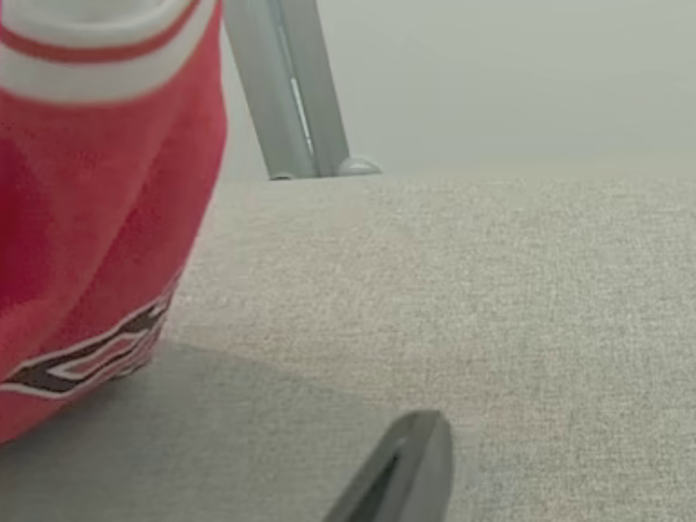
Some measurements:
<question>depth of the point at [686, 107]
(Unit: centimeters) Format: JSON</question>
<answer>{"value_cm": 74.2}</answer>
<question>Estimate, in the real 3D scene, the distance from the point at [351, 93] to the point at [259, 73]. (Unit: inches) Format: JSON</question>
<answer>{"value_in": 2.9}</answer>
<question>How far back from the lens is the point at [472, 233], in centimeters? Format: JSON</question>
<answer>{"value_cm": 37.9}</answer>
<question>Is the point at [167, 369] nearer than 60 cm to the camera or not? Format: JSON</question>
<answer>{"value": true}</answer>
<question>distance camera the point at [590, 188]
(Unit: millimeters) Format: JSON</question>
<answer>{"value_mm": 414}</answer>
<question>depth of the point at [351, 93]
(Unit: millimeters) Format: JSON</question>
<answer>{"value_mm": 800}</answer>
